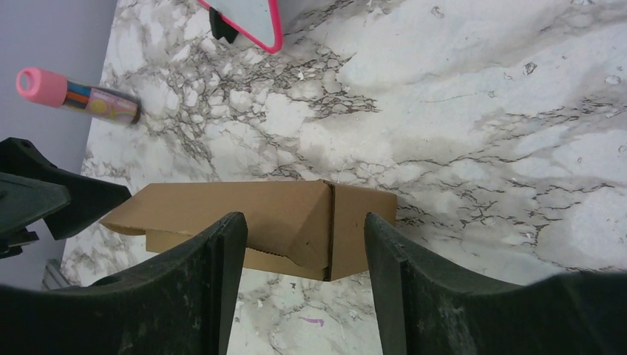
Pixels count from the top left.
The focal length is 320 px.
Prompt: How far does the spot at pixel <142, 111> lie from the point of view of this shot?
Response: Depth: 472 millimetres.

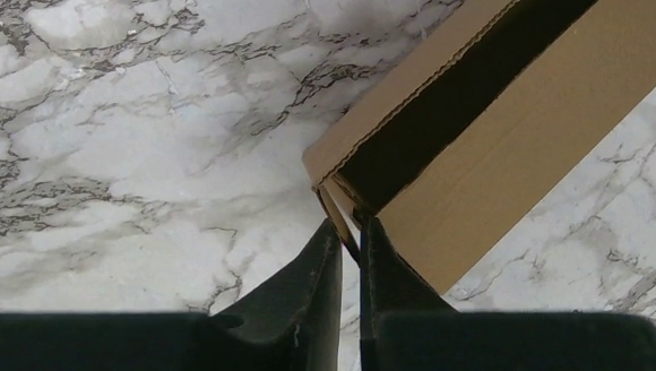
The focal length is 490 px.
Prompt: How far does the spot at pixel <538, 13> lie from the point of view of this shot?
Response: Depth: 188 millimetres.

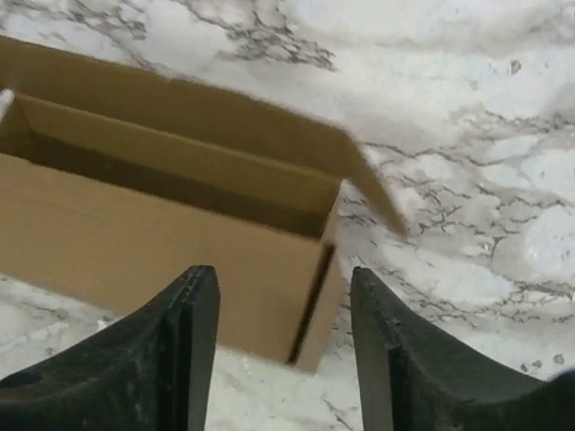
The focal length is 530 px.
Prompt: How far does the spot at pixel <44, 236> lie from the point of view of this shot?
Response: Depth: 236 millimetres.

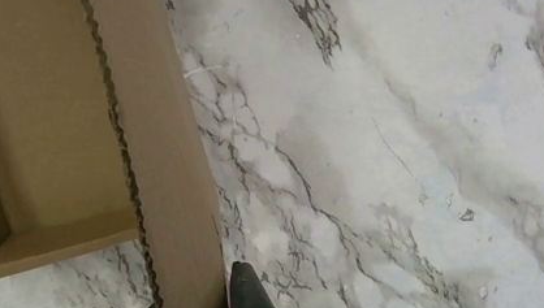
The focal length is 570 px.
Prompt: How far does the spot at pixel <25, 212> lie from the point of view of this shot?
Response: Depth: 250 millimetres.

